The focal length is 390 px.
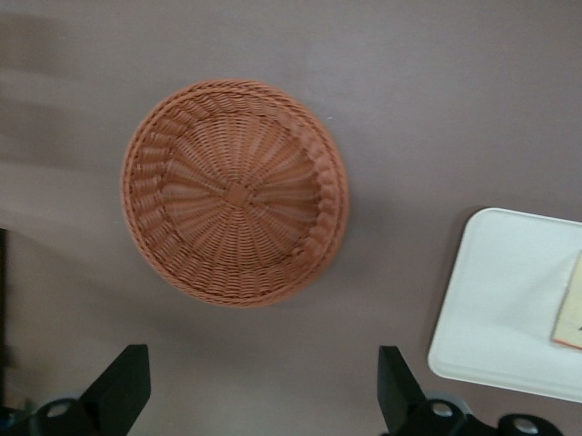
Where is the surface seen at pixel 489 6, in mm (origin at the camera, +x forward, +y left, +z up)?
(464, -238, 253)

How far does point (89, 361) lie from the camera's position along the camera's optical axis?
0.64 metres

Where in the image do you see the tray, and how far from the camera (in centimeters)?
(493, 322), 55.4 centimeters

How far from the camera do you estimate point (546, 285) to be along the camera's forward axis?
1.754 ft

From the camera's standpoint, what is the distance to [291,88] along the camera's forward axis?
1.659ft

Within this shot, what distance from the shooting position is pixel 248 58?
0.50 metres

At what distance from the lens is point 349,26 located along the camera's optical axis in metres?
0.48

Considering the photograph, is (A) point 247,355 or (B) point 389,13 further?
(A) point 247,355

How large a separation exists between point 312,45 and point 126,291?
44.7 cm

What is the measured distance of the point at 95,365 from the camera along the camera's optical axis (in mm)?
636

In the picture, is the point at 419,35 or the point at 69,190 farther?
the point at 69,190

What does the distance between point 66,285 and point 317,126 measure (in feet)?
1.52

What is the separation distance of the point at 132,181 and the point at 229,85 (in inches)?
6.99

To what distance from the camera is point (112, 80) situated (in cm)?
52.5

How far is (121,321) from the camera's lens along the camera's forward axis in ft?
2.01

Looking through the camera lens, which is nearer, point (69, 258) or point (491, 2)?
point (491, 2)

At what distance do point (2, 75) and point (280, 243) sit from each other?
0.44 metres

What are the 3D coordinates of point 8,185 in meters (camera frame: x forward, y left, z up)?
(0.575, 0.417, 0.048)
